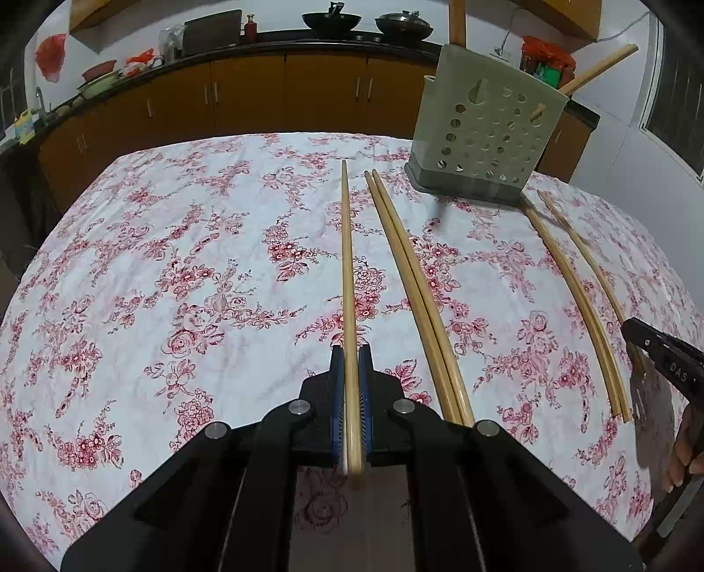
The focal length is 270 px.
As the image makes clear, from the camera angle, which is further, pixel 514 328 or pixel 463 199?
pixel 463 199

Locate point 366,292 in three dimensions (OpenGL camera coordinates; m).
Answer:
(0.009, -0.004, -0.159)

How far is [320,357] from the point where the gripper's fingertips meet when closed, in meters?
0.015

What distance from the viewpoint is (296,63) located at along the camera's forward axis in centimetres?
92.6

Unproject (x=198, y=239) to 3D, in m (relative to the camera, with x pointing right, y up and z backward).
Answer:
(-0.112, 0.034, -0.174)

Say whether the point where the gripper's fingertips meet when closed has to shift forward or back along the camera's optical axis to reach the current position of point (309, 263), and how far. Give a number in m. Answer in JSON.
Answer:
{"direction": "forward", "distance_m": 0.039}

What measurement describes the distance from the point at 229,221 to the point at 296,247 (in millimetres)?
62

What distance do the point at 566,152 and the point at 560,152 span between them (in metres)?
0.055

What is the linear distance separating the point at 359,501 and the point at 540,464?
7.7 centimetres

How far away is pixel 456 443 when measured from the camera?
6.5 cm

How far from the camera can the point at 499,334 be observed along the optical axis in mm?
148

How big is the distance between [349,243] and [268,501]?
15.6 cm

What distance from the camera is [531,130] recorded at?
0.181 meters

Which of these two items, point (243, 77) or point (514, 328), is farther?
point (243, 77)

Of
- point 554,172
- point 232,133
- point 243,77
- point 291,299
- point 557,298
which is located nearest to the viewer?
point 291,299

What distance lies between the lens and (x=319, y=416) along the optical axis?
76 mm

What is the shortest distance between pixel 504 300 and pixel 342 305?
0.111 m

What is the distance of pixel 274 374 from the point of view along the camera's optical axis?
0.402 ft

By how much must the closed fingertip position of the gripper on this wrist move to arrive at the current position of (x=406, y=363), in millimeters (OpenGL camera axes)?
(28, -5, -3)

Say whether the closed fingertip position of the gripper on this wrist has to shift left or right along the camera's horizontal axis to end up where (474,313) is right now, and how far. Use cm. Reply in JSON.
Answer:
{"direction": "right", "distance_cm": 7.7}

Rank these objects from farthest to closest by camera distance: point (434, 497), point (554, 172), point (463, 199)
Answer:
1. point (554, 172)
2. point (463, 199)
3. point (434, 497)

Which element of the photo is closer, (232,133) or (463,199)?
(463,199)

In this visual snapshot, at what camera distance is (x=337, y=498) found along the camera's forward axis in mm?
88

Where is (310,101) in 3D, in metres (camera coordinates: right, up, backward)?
(-0.198, 0.894, -1.092)

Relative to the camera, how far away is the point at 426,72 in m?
0.977

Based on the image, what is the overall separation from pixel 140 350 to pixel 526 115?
13.39 inches

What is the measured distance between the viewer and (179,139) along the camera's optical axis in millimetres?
1127
